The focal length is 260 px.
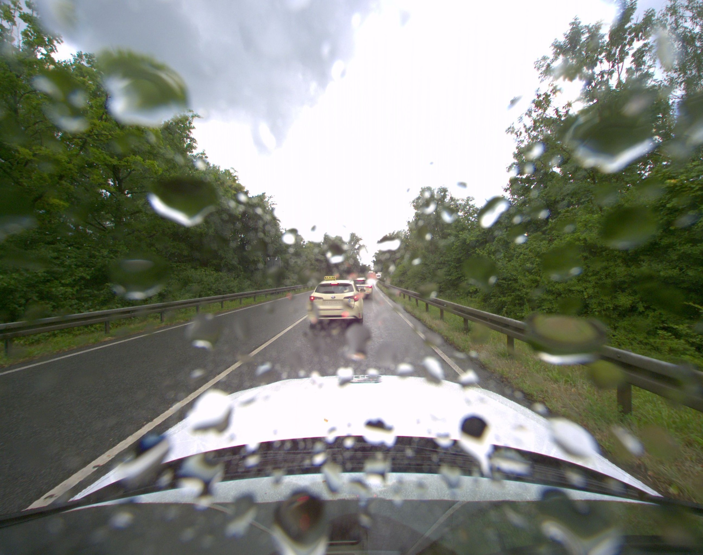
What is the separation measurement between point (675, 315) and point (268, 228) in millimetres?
27172

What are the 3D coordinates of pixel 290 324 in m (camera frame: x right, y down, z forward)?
(-2.19, 1.58, 8.72)

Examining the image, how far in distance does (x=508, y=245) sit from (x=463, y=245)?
126 inches

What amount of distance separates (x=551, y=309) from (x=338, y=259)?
61.2 metres

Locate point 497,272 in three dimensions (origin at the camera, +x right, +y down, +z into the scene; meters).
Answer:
(5.51, -0.14, 10.30)

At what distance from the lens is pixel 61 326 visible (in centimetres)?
614

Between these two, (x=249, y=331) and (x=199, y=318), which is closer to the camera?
(x=249, y=331)

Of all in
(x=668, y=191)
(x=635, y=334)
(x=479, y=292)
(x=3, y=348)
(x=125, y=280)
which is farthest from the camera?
(x=479, y=292)

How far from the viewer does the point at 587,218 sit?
7676 millimetres

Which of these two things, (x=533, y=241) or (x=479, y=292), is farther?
(x=479, y=292)

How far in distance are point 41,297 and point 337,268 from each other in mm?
69419

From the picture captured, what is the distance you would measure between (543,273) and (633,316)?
120 inches

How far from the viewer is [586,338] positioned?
6650 millimetres

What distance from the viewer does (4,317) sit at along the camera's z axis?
7.24m

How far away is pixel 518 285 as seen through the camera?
9.79 meters

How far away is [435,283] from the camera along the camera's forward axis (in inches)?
840

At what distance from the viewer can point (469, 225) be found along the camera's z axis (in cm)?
1858

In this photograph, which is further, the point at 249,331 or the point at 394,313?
the point at 394,313

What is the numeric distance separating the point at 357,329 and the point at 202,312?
366 inches

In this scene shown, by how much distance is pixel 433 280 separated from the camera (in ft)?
71.3

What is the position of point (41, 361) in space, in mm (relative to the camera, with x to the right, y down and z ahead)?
(-6065, 1626, 5070)

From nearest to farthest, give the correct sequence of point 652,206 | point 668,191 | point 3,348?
1. point 668,191
2. point 652,206
3. point 3,348

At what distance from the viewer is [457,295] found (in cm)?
1623
